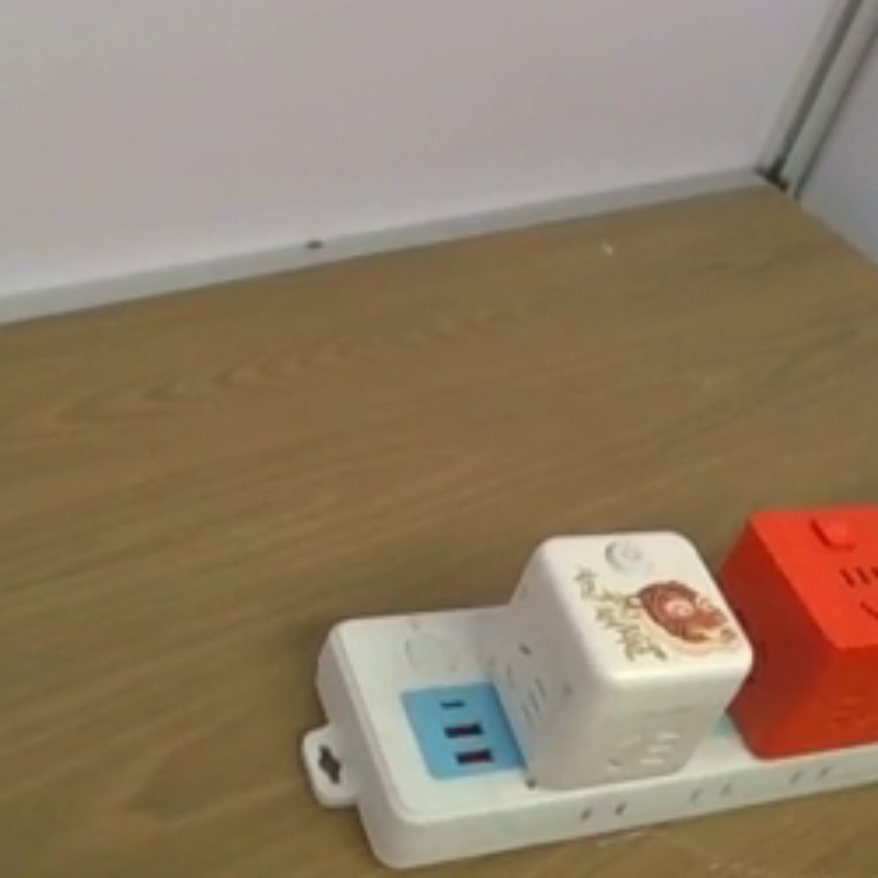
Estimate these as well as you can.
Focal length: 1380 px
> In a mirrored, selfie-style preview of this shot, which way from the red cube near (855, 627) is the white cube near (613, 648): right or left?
right
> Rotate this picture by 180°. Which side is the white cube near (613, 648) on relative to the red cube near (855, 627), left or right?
right
